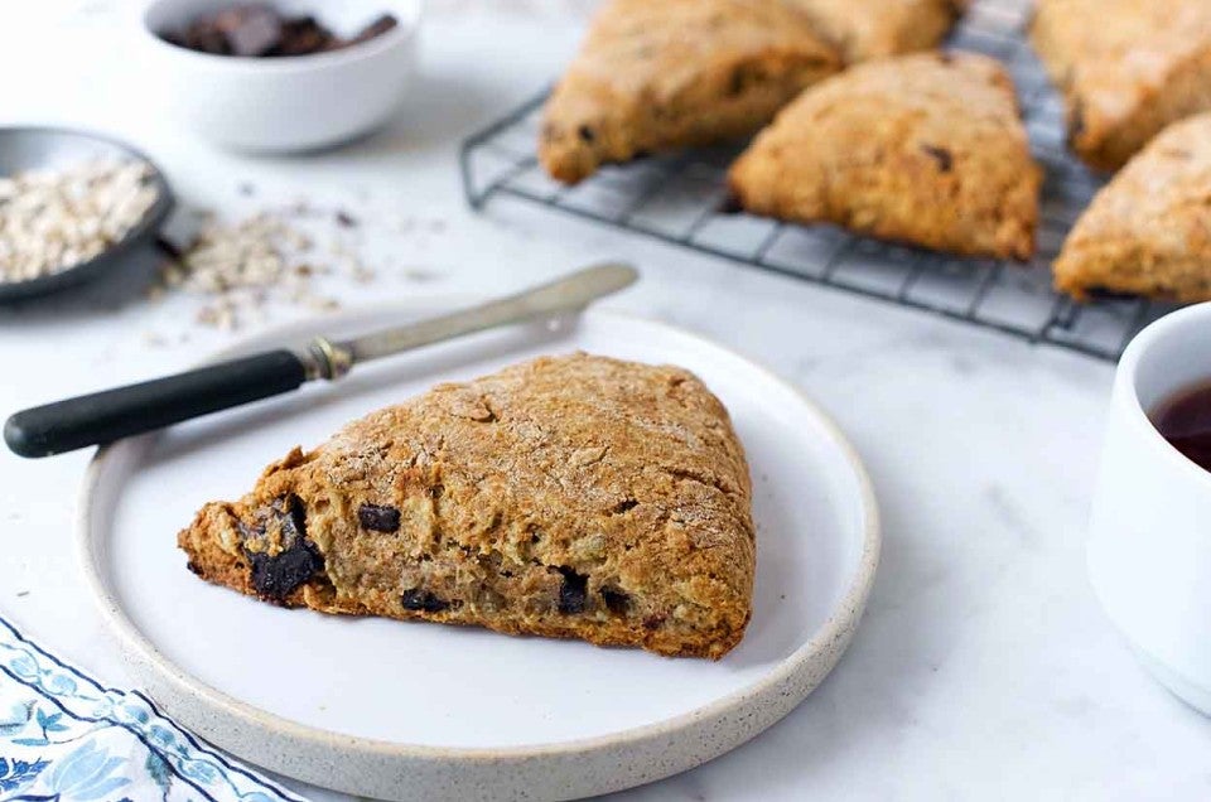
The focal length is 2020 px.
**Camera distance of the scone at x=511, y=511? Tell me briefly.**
It's roughly 15.2 inches from the lens.

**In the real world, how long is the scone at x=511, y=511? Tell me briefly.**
Somewhere around 4.3 inches.

